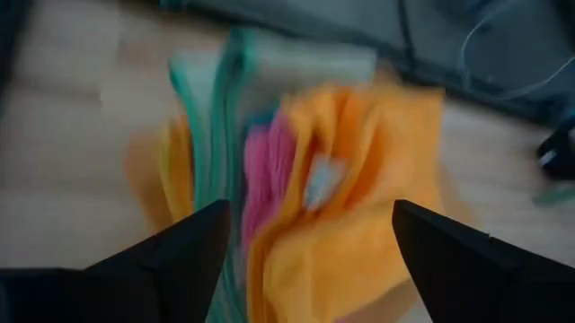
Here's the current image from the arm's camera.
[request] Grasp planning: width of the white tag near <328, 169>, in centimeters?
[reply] 1.9 cm.
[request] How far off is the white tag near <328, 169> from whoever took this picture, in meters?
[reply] 0.190 m.
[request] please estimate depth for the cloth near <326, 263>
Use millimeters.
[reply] 179 mm.
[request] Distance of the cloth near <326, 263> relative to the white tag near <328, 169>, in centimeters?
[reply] 5.9 cm.
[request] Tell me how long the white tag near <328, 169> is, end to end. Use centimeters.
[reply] 3.3 cm.
